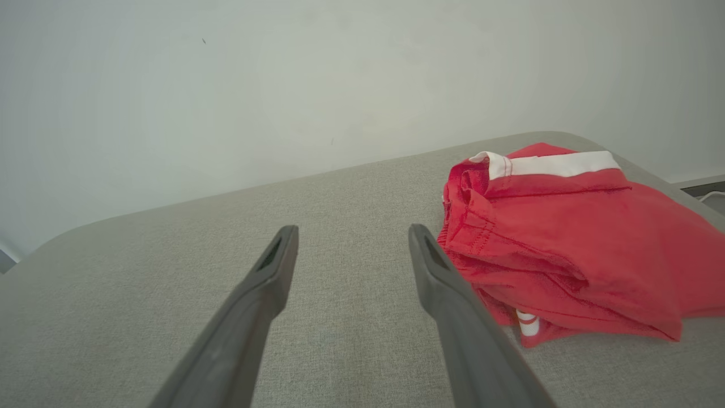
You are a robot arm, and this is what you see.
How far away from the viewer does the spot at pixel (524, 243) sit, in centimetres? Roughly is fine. The depth is 17 cm.
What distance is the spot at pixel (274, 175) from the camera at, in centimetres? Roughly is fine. About 66 cm.
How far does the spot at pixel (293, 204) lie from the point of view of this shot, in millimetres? 387 mm.
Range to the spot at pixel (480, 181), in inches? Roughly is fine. 9 in from the camera.
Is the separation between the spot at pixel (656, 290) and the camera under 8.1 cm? no
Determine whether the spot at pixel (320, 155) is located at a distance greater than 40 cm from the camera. yes
